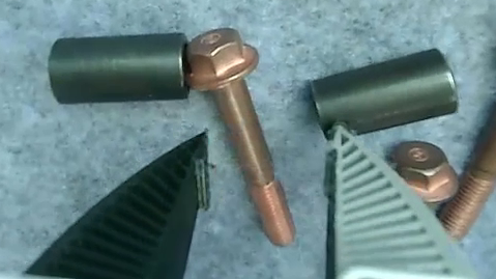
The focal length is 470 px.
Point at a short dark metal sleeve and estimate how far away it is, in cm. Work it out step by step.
Position in the image: (409, 89)
Edges: (317, 111), (452, 78)
Apparent size = sqrt((452 - 317)^2 + (111 - 78)^2) = 139 px
Physical size: about 3.5 cm
Distance = focal length * physical size / apparent size = 470 * 3.5 / 139 = 11.8 cm
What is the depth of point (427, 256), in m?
0.081
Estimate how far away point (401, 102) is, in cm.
12.0
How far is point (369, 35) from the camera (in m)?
0.128
